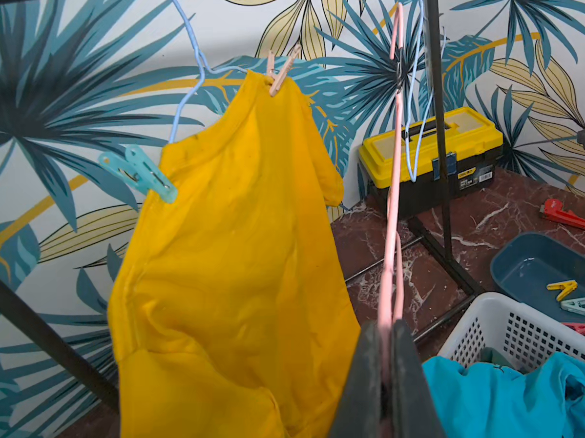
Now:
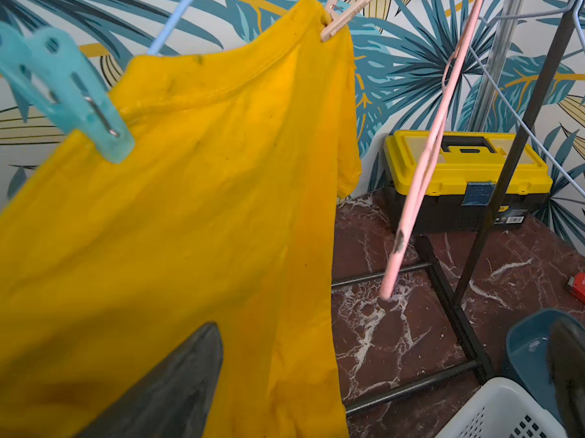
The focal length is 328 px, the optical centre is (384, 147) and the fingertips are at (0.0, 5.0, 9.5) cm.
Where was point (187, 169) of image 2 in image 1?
[208, 198]
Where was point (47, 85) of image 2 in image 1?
[132, 172]
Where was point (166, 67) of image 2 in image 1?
[180, 146]
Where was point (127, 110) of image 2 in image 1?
[169, 174]
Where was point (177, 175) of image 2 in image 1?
[203, 202]
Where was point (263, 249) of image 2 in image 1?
[276, 250]
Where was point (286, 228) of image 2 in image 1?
[291, 233]
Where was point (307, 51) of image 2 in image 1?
[262, 107]
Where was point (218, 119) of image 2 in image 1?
[217, 166]
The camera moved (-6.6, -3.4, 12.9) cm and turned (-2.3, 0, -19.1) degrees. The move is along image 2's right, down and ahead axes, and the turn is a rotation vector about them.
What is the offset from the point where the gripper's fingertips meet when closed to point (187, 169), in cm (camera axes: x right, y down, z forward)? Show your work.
Same point in image 1: (208, 198)
Lens distortion: small, but non-square pixels can throw off triangulation
Depth ≈ 16.2 cm
Right of the camera = (x - centre x) * depth / focal length = (187 - 384) * 16.2 / 328 = -9.7 cm
Down from the camera = (y - centre y) * depth / focal length = (169 - 147) * 16.2 / 328 = 1.1 cm
Offset = (right, down, depth) - fingertips = (-9.7, 1.1, 16.2) - (0.0, 5.0, 9.5) = (-9.7, -3.9, 6.7) cm
Would the fingertips close on that exact spot? no
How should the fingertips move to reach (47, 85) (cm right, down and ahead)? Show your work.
Same point in image 1: (132, 172)
Lens distortion: small
Without the rotation = (132, 172) rotated by (2.3, 0, 19.1) degrees = (139, 75)
Shift in x = 139 - 47 = 92 px
Pixels from centre = 139 - 384 = -245 px
Depth = (focal length * move right - pixels from centre * move ahead) / shift = (328 * (-6.6) - (-245) * 12.9) / 92 = (-2164.8 - (-3160.5)) / 92 = 995.7 / 92 = 10.8 cm
Right of the camera ≈ -11.1 cm
Down from the camera ≈ -1.9 cm
Offset = (right, down, depth) - fingertips = (-11.1, -1.9, 10.8) - (0.0, 5.0, 9.5) = (-11.1, -6.9, 1.3) cm
Would the fingertips close on that exact spot? no
